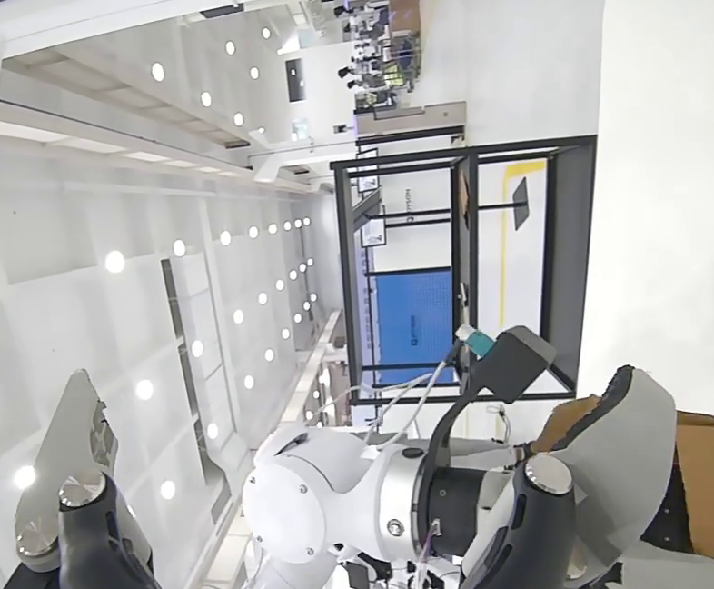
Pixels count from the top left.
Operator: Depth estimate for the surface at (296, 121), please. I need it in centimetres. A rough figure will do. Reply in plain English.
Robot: In this image, the depth of the surface at (296, 121) is roughly 585cm.
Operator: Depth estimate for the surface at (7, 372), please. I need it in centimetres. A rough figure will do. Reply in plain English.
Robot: In this image, the depth of the surface at (7, 372) is roughly 297cm.
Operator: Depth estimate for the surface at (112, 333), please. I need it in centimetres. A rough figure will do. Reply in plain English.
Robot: In this image, the depth of the surface at (112, 333) is roughly 385cm.
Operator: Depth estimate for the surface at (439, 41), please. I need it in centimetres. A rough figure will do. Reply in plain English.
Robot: In this image, the depth of the surface at (439, 41) is roughly 447cm.
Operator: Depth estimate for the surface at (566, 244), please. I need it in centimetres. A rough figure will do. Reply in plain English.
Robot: In this image, the depth of the surface at (566, 244) is roughly 143cm.
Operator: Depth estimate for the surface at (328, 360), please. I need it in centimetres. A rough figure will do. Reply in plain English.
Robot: In this image, the depth of the surface at (328, 360) is roughly 620cm.
